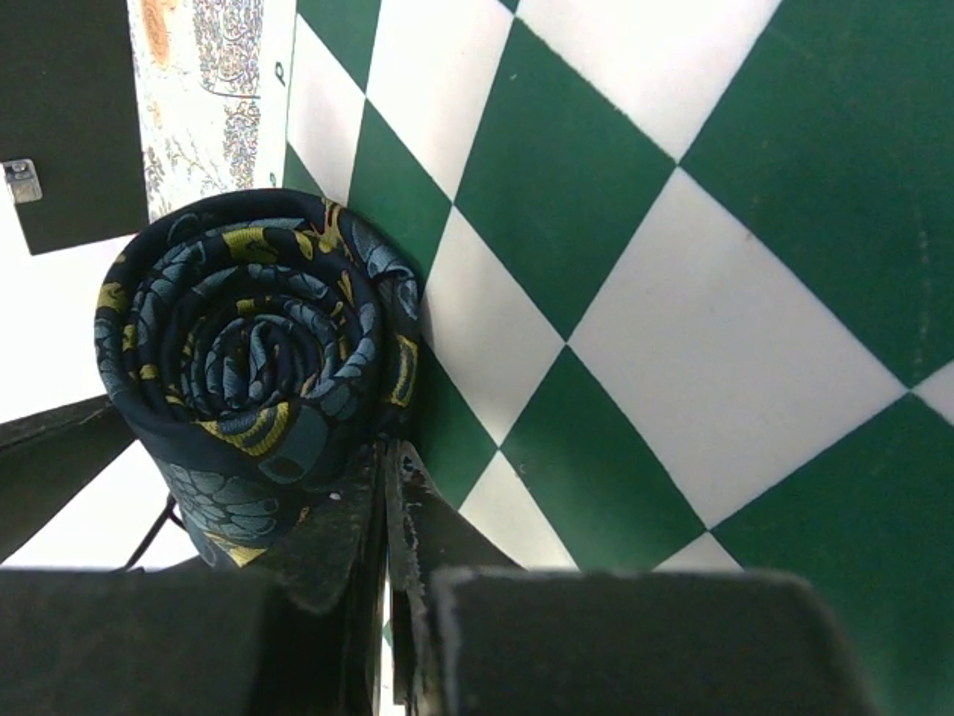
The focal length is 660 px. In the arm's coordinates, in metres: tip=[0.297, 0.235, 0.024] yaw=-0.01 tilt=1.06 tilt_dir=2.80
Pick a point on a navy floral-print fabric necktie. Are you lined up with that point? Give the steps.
Navy floral-print fabric necktie: pixel (258, 326)
Where the gripper would land if it went straight down: (388, 452)
Error right in the image ≈ -0.045 m
Error up in the image ≈ 0.015 m
Image right, in the arm's axes = (cos(yaw), sin(yaw)) = (cos(-0.01), sin(-0.01)) = (1.000, -0.010)
Image up, in the arm's axes = (-sin(yaw), cos(yaw)) = (0.010, 1.000)
Move = error right × image right + error up × image up = -0.045 × (1.000, -0.010) + 0.015 × (0.010, 1.000) = (-0.045, 0.015) m
Target = tip + move = (0.297, 0.235) + (-0.045, 0.015) = (0.252, 0.250) m
Length of the move = √((-0.045)² + 0.015²) = 0.047 m
Lined up (within 0.02 m)? 0.047 ≥ 0.02, so no
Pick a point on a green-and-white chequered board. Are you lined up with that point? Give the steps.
Green-and-white chequered board: pixel (695, 190)
Where the gripper would land if it went straight down: (388, 452)
Error right in the image ≈ 0.048 m
Error up in the image ≈ 0.071 m
Image right, in the arm's axes = (cos(yaw), sin(yaw)) = (cos(-0.01), sin(-0.01)) = (1.000, -0.010)
Image up, in the arm's axes = (-sin(yaw), cos(yaw)) = (0.010, 1.000)
Move = error right × image right + error up × image up = 0.048 × (1.000, -0.010) + 0.071 × (0.010, 1.000) = (0.049, 0.071) m
Target = tip + move = (0.297, 0.235) + (0.049, 0.071) = (0.346, 0.306) m
Length of the move = √(0.049² + 0.071²) = 0.086 m
Lined up (within 0.02 m)? 0.086 ≥ 0.02, so no
